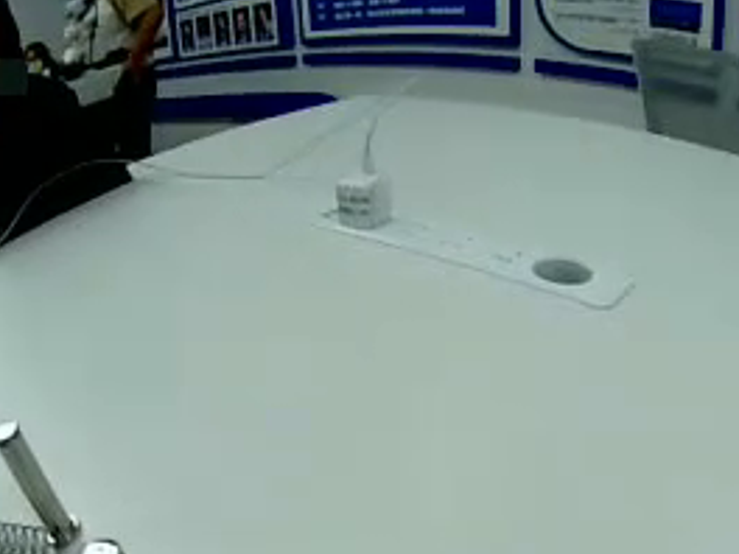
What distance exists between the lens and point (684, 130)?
1.138 metres

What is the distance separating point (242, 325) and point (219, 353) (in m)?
0.032

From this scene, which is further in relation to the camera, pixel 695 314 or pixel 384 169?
pixel 384 169

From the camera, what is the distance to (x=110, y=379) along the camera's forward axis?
31.1 cm

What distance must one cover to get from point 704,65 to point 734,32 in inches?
25.19

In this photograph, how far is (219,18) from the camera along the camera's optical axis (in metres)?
3.170

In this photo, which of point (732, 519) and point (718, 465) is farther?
point (718, 465)

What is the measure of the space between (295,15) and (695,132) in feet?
7.305

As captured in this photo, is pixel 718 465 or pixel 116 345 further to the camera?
pixel 116 345

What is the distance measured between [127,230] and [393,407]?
0.397 metres

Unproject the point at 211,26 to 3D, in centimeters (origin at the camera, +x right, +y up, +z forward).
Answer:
(-94.8, 154.7, 325.1)

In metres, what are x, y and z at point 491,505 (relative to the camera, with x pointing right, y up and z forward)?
(0.046, -0.086, 0.209)

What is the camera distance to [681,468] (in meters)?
0.215

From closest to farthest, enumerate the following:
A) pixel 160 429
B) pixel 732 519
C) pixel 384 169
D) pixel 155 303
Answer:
1. pixel 732 519
2. pixel 160 429
3. pixel 155 303
4. pixel 384 169

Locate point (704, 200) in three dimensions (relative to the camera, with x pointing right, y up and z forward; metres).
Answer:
(0.343, 0.096, 0.544)

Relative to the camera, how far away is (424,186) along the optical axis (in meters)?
0.581

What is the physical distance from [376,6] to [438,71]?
0.435 metres

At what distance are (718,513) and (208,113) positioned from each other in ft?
12.518

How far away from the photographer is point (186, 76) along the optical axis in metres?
3.622

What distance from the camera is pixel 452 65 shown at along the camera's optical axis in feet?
7.762

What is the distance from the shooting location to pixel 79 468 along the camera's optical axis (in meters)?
0.244

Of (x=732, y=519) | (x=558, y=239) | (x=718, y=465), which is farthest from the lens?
(x=558, y=239)

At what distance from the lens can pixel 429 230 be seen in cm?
46.8
